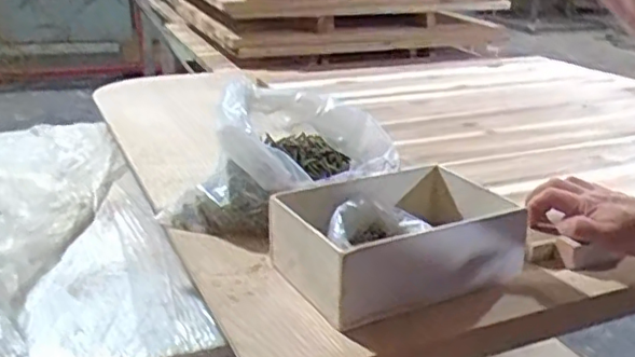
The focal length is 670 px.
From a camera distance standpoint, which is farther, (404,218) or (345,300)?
(404,218)

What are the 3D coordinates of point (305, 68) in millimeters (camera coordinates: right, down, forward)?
(-26, -244, 1503)

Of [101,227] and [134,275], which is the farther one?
[101,227]

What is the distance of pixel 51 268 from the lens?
0.74m

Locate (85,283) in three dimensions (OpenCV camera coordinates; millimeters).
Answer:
(-244, 110, 714)

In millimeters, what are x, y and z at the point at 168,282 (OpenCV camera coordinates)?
(-158, 110, 719)

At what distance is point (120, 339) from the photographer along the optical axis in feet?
2.04

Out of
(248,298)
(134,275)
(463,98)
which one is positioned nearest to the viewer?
(248,298)

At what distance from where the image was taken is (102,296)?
68.6cm

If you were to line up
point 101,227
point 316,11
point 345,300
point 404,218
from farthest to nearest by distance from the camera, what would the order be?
point 316,11
point 101,227
point 404,218
point 345,300

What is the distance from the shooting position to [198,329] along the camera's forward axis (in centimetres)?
64.6

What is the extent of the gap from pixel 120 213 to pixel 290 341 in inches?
18.30

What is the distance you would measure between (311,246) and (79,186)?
1.824 ft

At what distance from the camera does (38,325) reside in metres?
0.62

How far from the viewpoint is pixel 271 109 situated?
781 mm

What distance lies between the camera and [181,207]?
2.442 feet

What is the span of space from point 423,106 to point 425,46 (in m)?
0.49

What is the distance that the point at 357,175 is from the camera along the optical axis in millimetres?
664

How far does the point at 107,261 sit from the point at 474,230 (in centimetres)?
42.0

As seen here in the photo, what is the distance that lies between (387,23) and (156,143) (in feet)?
2.87

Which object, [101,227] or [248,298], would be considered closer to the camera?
[248,298]

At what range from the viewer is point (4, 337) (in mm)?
588

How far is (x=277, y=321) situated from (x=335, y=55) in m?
1.12
